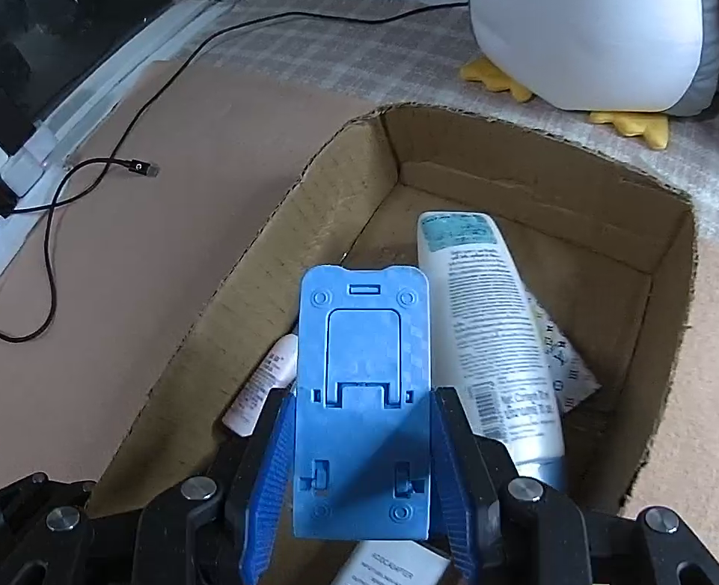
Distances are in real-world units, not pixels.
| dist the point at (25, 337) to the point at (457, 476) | 13.8 inches |
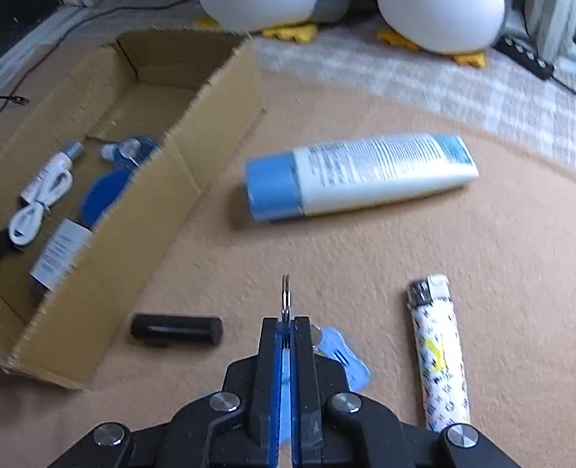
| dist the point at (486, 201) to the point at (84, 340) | 10.1 inches |
